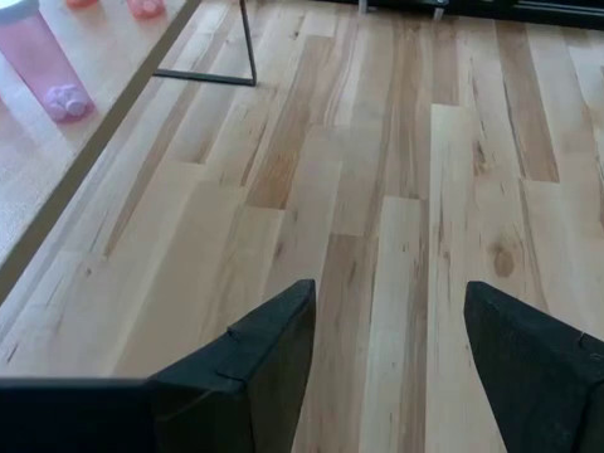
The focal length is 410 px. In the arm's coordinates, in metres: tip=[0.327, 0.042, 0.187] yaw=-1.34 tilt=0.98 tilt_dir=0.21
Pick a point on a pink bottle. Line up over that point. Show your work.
Pink bottle: pixel (15, 33)
Going straight down, the gripper lands at: (366, 437)
Offset right in the picture ≈ -0.167 m
Offset up in the picture ≈ 0.131 m
Picture right, in the arm's axes = (cos(yaw), sin(yaw)) = (cos(-1.34), sin(-1.34)) = (0.229, -0.973)
Picture up, in the arm's axes = (-sin(yaw), cos(yaw)) = (0.973, 0.229)
Move = offset right × picture right + offset up × picture up = -0.167 × (0.229, -0.973) + 0.131 × (0.973, 0.229) = (0.089, 0.192) m
Goal = tip + move = (0.327, 0.042) + (0.089, 0.192) = (0.416, 0.234) m
Distance to move = √(0.089² + 0.192²) = 0.212 m
Already lined up (within 0.02 m)? 0.212 ≥ 0.02, so no
